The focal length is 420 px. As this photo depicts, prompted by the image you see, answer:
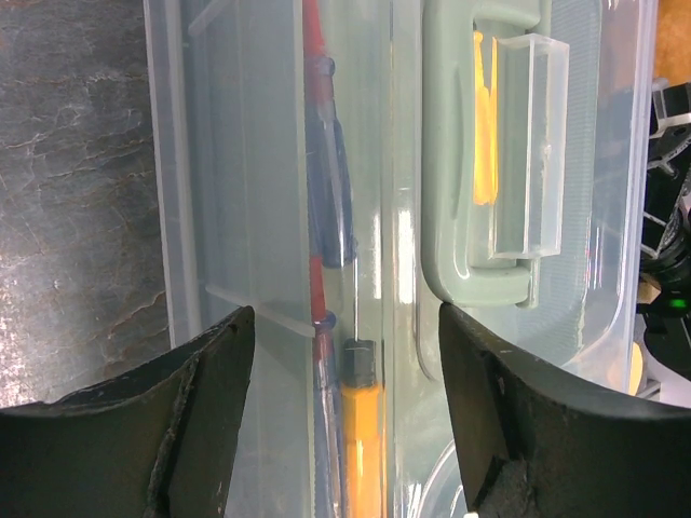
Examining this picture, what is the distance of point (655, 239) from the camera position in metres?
0.278

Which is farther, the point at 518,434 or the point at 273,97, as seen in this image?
the point at 273,97

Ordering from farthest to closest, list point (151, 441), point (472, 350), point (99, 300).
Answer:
point (99, 300)
point (472, 350)
point (151, 441)

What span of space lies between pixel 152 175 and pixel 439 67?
8.33 inches

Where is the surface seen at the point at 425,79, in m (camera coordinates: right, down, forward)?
(0.026, -0.063, 0.147)

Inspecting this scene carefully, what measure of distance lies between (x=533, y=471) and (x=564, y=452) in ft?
0.042

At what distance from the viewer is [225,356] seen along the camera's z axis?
0.112 meters

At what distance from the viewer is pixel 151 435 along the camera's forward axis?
2.82 inches

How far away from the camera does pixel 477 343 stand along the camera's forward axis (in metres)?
0.107

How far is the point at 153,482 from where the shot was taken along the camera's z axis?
73 mm

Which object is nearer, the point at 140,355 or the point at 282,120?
the point at 282,120

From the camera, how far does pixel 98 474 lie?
0.193 ft

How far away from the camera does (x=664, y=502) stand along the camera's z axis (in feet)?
0.154

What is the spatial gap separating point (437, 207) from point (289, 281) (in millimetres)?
59

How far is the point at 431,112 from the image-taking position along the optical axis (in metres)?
0.149

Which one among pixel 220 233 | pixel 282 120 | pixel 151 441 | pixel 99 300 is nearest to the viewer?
pixel 151 441

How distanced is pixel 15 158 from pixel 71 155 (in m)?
0.027

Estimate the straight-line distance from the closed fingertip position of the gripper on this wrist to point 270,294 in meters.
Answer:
0.028

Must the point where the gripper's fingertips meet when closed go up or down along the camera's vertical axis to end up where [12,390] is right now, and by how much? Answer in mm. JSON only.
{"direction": "down", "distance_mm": 58}

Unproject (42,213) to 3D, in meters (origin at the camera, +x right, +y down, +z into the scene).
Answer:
(-0.185, -0.028, 0.251)

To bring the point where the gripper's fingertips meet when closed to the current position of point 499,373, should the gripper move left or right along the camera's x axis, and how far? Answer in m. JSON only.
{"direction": "right", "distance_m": 0.033}

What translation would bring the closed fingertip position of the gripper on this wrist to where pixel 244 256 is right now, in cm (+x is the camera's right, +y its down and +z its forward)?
(-3.9, -2.1, 1.2)

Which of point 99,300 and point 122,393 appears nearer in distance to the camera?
point 122,393

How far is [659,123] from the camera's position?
32.5cm

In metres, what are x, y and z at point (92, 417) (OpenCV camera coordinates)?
(-0.035, 0.021, 0.056)

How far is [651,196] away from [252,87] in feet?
0.915

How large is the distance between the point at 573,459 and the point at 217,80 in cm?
16.3
